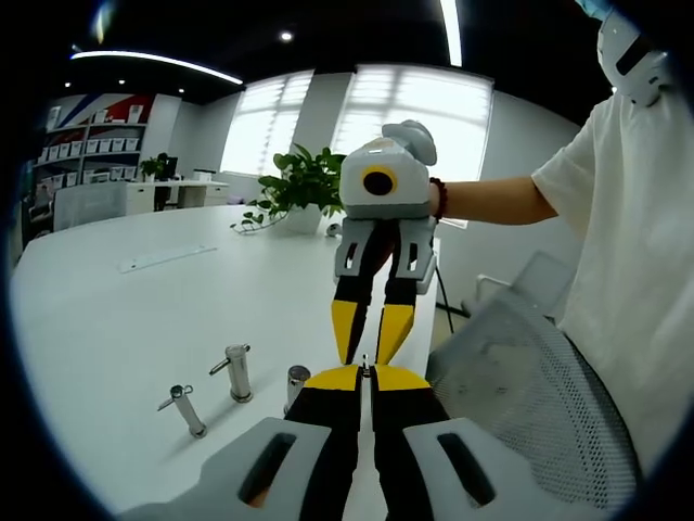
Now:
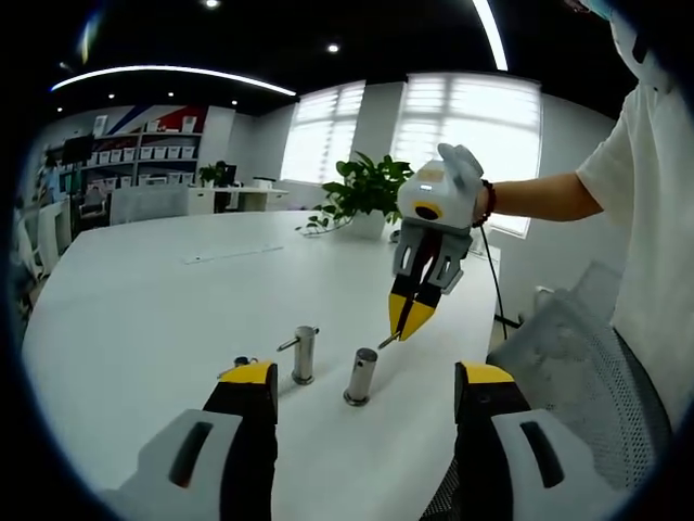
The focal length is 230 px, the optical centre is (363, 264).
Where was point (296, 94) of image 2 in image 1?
[243, 83]
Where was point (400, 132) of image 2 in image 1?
[343, 123]
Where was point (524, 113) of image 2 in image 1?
[472, 108]
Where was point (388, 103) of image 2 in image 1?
[334, 94]
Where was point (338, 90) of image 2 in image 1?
[285, 79]
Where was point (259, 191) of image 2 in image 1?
[199, 184]
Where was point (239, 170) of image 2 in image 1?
[180, 163]
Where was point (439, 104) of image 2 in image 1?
[385, 96]
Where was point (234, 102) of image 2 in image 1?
[181, 90]
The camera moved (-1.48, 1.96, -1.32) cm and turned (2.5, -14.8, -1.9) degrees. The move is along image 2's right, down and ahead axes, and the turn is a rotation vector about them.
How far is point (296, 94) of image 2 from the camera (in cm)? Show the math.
In image 1: (243, 83)
Lens distortion: too large to triangulate
Estimated depth ≈ 346.2 cm
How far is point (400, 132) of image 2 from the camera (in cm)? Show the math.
In image 1: (343, 123)
Lens distortion: too large to triangulate
Estimated depth ≈ 249.4 cm
